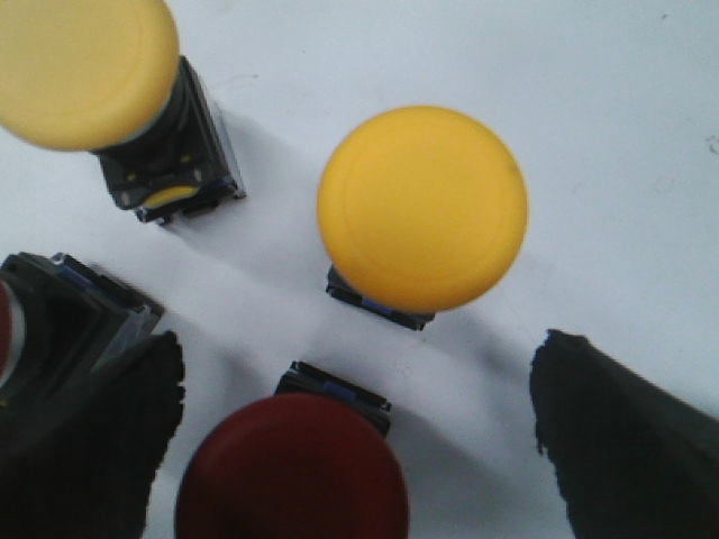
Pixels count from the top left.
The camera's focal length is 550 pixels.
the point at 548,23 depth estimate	0.186 m
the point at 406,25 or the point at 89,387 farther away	The point at 406,25
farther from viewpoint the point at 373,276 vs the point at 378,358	The point at 378,358
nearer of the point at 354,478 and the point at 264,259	The point at 354,478
